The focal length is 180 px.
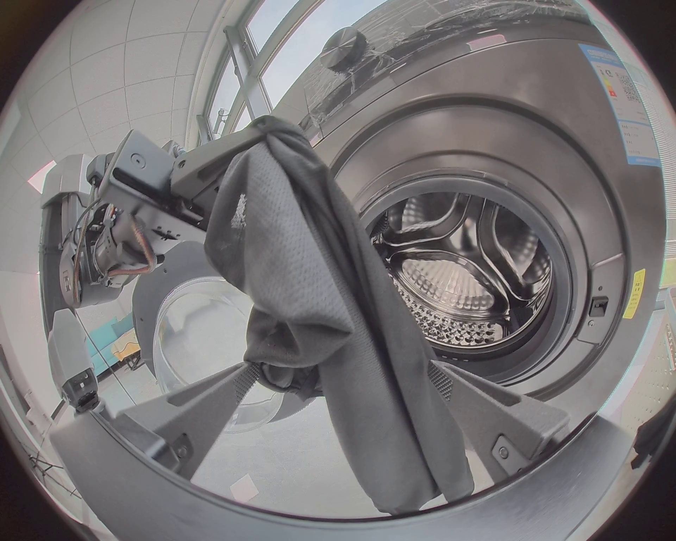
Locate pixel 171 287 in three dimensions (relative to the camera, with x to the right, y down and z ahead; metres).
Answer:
(-0.299, 0.032, 0.257)

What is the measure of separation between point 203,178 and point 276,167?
6.0 centimetres

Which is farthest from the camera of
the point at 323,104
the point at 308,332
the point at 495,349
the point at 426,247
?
the point at 426,247

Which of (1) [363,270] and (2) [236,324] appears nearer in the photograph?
(1) [363,270]

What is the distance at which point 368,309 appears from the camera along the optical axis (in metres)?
0.092

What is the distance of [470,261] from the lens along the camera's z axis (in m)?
0.409

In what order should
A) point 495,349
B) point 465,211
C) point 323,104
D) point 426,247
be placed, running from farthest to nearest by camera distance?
point 426,247 → point 465,211 → point 495,349 → point 323,104

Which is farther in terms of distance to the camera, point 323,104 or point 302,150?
point 323,104

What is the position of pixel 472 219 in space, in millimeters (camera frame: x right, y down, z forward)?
(316, -116, 362)

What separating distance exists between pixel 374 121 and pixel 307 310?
0.203 m

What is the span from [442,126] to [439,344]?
361 millimetres

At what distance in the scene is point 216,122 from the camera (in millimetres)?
1499

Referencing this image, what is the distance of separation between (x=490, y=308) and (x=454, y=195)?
0.316m

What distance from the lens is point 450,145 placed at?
0.434 feet

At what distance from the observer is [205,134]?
6.286ft

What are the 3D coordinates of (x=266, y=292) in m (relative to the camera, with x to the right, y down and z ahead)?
(-0.029, 0.010, 0.072)

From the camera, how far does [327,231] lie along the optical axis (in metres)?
0.088

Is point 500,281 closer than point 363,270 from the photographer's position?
No

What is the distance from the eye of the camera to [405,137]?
153mm

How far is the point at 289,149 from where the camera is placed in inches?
3.20

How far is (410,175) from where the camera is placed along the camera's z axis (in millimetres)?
173

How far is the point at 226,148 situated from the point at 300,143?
46mm

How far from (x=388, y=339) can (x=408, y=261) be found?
1.628 feet
